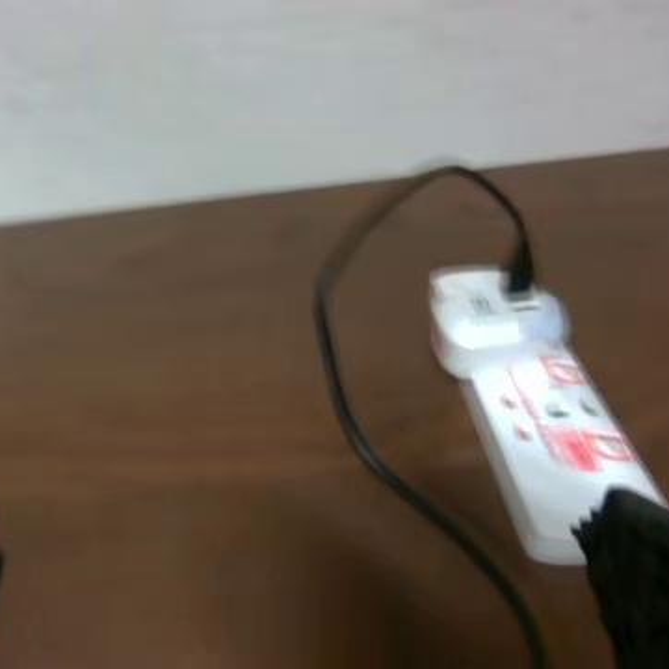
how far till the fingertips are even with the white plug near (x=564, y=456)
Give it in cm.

16.9

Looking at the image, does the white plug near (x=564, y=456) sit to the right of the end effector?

Yes

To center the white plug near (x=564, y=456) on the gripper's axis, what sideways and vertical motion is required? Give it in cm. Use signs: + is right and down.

(13.9, 10.5)

